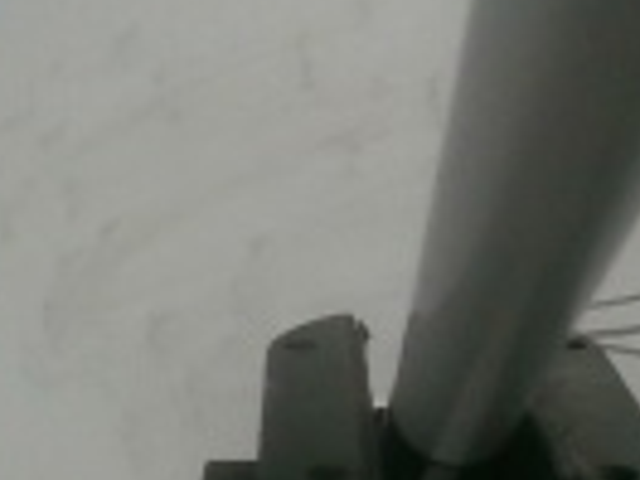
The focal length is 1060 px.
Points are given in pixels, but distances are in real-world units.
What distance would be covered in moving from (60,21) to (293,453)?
11.9cm

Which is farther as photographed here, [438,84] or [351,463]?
[438,84]

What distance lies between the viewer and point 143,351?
0.144m

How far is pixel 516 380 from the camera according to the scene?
7.6 centimetres

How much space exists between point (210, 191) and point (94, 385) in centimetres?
3.2

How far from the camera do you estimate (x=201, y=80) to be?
0.162 meters

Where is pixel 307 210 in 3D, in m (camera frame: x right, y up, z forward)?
(-0.002, 0.004, 0.144)

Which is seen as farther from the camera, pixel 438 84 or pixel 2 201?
pixel 2 201

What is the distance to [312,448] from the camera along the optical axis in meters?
0.081

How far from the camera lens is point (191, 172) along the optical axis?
0.507ft

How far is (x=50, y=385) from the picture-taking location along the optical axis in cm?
14.7

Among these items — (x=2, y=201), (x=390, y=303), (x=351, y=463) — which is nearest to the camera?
(x=351, y=463)

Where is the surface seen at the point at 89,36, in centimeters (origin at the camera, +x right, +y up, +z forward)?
(-3.7, 3.3, 17.5)

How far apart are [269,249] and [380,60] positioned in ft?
0.102

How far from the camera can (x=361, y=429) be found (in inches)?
3.35

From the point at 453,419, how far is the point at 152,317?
0.234 ft

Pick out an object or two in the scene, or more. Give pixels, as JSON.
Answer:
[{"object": "grey marker", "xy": [589, 60]}]

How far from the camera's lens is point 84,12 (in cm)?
17.8
